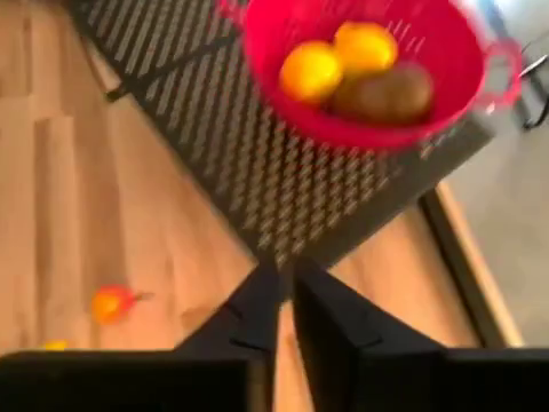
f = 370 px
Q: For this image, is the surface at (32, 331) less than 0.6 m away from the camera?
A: yes
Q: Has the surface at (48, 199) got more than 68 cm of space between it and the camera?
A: no
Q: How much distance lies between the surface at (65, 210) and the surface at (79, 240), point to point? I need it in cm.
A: around 3.9 cm
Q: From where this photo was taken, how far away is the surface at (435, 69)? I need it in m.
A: around 0.259 m
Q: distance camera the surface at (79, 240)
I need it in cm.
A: around 36.5 cm
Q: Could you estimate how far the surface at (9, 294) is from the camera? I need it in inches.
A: around 13.3 in
